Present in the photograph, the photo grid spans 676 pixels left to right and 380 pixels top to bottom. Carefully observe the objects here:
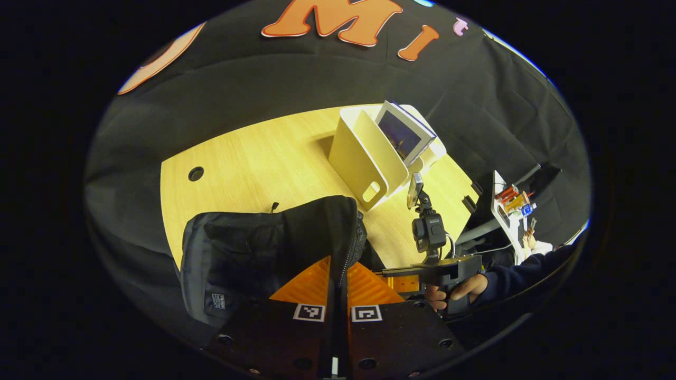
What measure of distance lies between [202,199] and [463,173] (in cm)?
115.6

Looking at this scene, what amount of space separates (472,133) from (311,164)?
3.859ft

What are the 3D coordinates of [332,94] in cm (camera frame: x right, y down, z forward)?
(-1.4, -47.4, 59.6)

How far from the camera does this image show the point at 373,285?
0.287 ft

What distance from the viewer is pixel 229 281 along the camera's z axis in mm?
238

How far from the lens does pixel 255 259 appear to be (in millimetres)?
293

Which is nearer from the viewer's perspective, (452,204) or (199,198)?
(199,198)

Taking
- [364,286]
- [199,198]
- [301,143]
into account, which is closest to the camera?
[364,286]

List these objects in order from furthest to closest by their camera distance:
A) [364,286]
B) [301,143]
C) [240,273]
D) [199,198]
[301,143]
[199,198]
[240,273]
[364,286]

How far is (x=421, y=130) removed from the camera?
0.34m

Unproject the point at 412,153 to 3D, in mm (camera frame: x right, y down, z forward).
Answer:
(200, -120, 399)

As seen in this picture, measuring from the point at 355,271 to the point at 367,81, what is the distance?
0.78 metres

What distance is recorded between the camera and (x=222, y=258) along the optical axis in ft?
0.86

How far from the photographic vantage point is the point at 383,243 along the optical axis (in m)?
0.43

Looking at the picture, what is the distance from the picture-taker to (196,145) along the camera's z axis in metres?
0.44

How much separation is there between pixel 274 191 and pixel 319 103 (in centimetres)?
47.6

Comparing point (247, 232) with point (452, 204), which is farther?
point (452, 204)

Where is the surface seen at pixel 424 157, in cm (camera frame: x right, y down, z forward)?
(30.3, -14.4, 51.4)

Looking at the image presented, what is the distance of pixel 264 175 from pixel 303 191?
0.424 ft

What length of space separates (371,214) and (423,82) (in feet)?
2.78

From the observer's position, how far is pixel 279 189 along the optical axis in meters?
0.44

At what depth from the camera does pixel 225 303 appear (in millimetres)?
197

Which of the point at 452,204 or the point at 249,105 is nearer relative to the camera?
the point at 249,105
